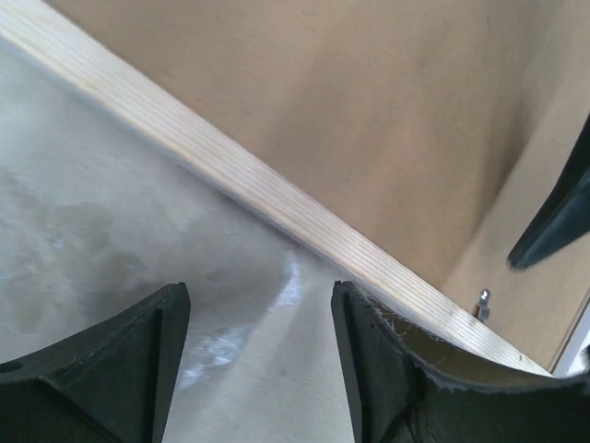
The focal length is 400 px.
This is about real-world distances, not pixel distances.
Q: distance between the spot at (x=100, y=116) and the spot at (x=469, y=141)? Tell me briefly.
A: It comes to 6.3 inches.
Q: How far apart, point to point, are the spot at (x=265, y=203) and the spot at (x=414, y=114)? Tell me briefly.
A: 3.1 inches or so.
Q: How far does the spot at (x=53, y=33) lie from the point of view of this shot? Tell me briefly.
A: Somewhere near 4.7 inches.
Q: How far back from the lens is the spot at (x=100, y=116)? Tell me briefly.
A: 5.1 inches or so.
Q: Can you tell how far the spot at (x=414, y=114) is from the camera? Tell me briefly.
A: The depth is 6.9 inches.
